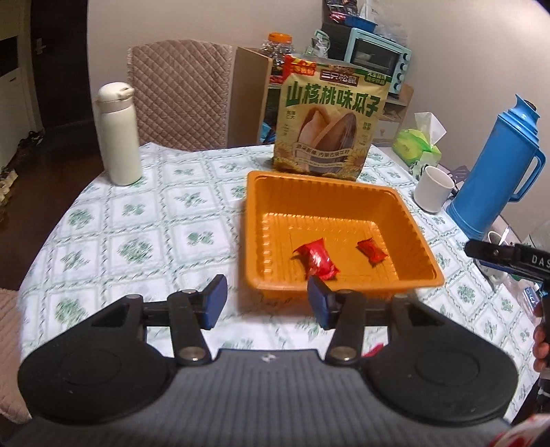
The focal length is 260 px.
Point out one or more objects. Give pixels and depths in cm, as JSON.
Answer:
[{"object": "white mug", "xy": [433, 188], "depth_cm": 48.0}, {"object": "orange plastic tray", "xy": [395, 229], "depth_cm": 40.8}, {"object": "white bottle", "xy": [118, 134], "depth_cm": 36.4}, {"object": "sunflower-seed bag", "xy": [331, 118], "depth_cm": 43.0}, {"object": "padded chair", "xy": [178, 93], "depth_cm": 93.4}]

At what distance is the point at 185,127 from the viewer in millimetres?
1038

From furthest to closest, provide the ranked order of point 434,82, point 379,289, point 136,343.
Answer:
1. point 434,82
2. point 379,289
3. point 136,343

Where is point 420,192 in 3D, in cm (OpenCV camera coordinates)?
(34.9, -6.0, 51.6)

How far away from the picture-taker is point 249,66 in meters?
0.99

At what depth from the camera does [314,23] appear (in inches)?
42.64

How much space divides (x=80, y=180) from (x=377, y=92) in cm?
191.1

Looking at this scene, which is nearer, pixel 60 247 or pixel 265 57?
pixel 60 247

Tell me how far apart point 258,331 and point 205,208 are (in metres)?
0.22

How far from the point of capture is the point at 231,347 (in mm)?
262

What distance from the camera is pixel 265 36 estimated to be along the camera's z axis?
106.2 centimetres

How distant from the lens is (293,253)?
38.0 cm

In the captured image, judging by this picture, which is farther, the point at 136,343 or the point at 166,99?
the point at 166,99

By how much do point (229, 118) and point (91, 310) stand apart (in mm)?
1288

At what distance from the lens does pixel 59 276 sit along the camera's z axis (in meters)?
0.27

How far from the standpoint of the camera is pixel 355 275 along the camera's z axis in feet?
1.20

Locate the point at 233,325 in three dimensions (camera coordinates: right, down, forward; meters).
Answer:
(-0.042, 0.127, 0.283)

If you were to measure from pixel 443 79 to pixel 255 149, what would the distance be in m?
1.14
